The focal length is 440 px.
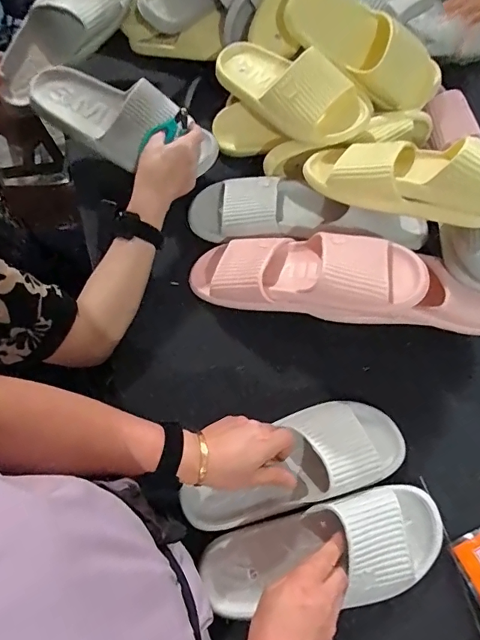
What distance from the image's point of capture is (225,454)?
17.96 inches

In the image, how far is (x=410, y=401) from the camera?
0.600m

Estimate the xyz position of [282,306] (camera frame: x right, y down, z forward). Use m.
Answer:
(0.057, -0.018, 0.598)

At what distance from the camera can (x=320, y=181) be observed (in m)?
0.596

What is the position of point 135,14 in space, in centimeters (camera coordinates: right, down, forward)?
(-18.7, -54.9, 79.7)

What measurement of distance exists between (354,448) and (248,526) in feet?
0.498

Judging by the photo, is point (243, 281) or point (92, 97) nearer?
point (243, 281)

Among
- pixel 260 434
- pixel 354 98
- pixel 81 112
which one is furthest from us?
pixel 81 112

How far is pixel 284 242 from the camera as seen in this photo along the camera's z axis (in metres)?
0.603

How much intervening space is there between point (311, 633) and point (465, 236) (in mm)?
472

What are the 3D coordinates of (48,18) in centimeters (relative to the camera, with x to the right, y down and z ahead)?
(-30.6, -48.2, 70.8)

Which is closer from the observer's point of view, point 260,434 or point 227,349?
point 260,434

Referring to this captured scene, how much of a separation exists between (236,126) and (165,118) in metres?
0.137

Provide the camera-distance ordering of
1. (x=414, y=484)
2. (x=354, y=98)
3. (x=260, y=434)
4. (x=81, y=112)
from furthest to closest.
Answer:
(x=81, y=112)
(x=354, y=98)
(x=414, y=484)
(x=260, y=434)

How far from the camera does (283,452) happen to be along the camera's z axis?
500mm

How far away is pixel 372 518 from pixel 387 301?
243 mm

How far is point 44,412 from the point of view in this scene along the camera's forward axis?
38.8cm

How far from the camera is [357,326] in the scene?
2.035 feet

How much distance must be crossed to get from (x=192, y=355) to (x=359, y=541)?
0.297m

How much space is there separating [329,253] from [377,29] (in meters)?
0.385

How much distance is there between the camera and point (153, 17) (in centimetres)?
76.1

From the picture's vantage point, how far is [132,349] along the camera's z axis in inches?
23.59

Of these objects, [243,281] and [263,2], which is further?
[263,2]
